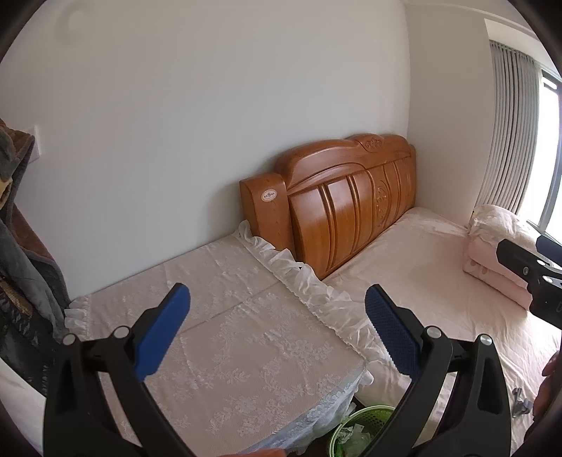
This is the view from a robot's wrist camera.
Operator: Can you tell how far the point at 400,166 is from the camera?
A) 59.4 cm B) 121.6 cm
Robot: B
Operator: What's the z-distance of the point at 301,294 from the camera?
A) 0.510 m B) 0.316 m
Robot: A
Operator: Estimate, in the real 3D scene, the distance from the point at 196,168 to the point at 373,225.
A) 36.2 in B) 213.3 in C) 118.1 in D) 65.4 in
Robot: A
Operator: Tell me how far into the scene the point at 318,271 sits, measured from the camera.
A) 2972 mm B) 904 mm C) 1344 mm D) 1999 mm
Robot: B
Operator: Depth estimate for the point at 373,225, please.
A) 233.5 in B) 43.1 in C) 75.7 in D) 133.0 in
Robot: B
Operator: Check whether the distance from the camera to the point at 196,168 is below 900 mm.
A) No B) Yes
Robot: B
